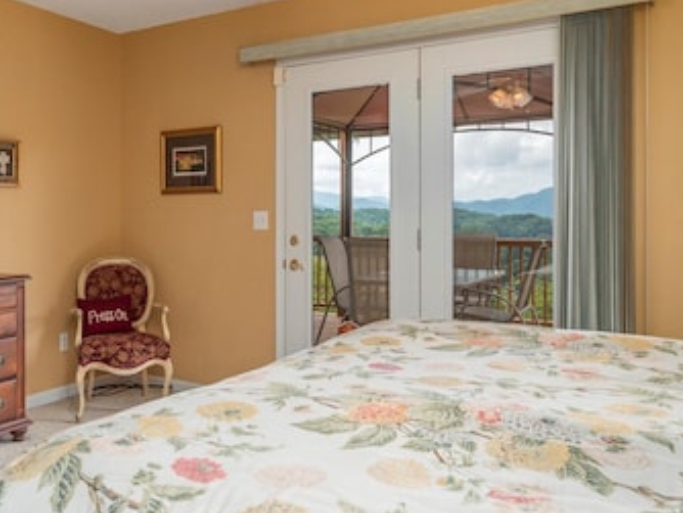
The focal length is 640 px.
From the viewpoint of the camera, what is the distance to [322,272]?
3964 mm

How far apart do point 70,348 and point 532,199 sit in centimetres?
312

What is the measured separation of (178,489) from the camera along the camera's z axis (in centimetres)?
102

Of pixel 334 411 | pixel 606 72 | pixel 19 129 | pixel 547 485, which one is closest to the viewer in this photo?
pixel 547 485

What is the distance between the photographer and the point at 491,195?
3.51 m

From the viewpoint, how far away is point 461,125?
355 centimetres

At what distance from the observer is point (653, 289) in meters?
3.19

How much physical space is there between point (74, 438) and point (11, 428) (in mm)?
2557

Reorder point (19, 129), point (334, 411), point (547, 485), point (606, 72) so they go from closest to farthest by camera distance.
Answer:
point (547, 485) → point (334, 411) → point (606, 72) → point (19, 129)

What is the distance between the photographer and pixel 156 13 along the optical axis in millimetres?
4099

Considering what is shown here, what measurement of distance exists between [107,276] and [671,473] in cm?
380

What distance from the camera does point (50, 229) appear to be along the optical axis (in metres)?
4.06

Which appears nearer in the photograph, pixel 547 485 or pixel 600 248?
pixel 547 485

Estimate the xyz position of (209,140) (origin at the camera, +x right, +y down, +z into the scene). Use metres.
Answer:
(-0.91, -0.80, 4.22)

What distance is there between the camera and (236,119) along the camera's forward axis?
4138mm

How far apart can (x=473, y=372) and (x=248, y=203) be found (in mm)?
2609

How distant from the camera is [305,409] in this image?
142 cm

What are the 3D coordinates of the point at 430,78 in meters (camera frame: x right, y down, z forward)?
(0.48, -1.01, 3.59)

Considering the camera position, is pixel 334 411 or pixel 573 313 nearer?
pixel 334 411

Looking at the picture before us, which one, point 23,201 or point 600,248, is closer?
point 600,248

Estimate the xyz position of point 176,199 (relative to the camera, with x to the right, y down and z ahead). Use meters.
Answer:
(-1.18, -0.41, 4.38)

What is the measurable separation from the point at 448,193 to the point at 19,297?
2.43 metres

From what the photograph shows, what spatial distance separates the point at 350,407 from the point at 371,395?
116 millimetres
